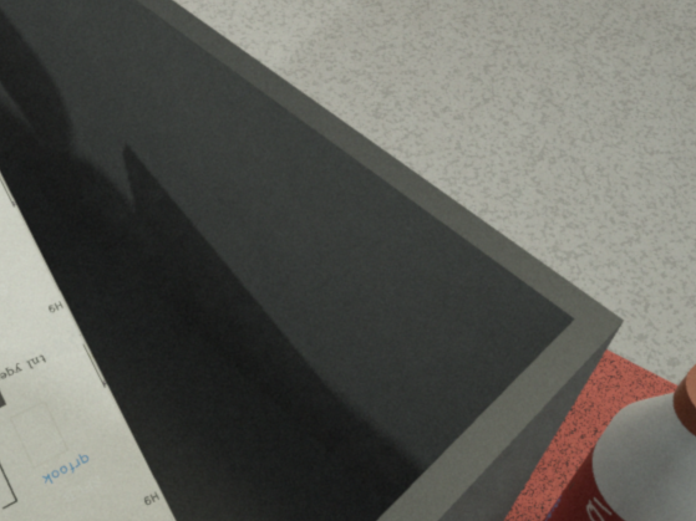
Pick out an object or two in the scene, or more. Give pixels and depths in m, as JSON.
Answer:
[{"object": "bottle", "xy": [650, 483], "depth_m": 0.347}]

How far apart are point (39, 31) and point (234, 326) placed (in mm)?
183

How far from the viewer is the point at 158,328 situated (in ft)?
1.714

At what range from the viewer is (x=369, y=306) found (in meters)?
0.369

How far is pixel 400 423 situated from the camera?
0.406 meters

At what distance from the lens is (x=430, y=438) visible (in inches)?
15.50

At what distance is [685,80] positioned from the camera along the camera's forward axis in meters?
2.124

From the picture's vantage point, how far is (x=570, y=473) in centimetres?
49.2

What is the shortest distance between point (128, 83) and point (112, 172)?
8.2 centimetres

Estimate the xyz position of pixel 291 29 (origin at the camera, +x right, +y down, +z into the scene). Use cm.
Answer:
(-13.3, -55.1, 210.0)

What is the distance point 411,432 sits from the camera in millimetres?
403

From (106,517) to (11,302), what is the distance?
0.335 ft

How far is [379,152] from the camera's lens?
0.323 meters

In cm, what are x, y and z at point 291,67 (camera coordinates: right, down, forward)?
(-12.8, -44.0, 201.0)

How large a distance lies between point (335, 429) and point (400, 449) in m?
0.051
